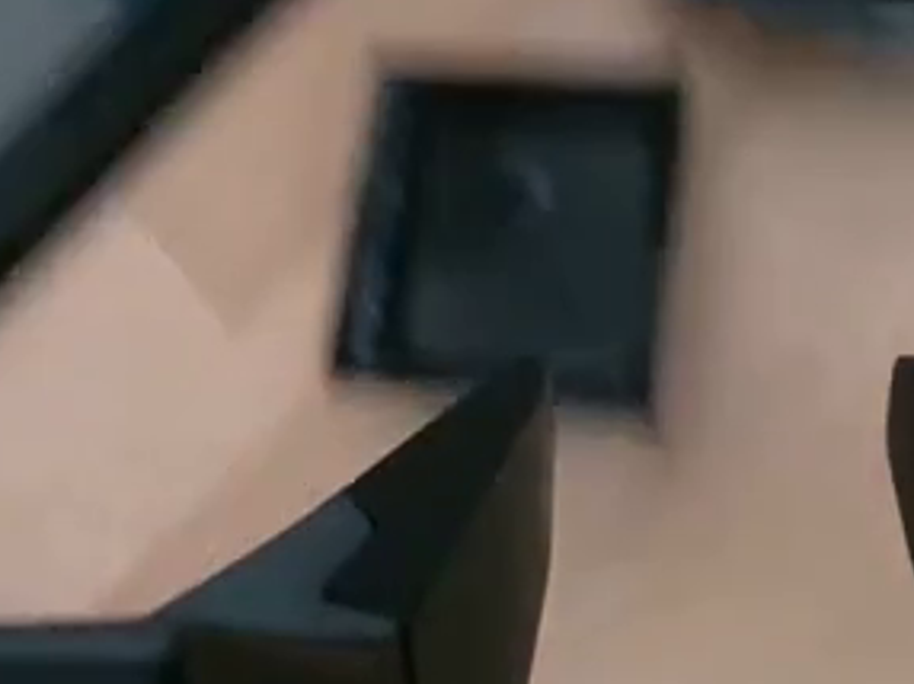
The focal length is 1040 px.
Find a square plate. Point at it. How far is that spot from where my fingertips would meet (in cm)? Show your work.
Where the fingertips would meet: at (708, 418), depth ≈ 10.9 cm
Square plate: at (516, 241), depth ≈ 20.3 cm
Ahead = object depth − fingertip depth = 20.3 − 10.9 = 9.4 cm
Right of the fingertips ≈ -2.8 cm
Down from the fingertips ≈ -1.8 cm
Straight-line distance = √(ahead² + right² + down²) = √(9.4² + (-2.8)² + (-1.8)²) = 10.0 cm
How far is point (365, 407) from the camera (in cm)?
20.5
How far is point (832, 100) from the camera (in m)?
0.20
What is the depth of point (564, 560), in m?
0.19
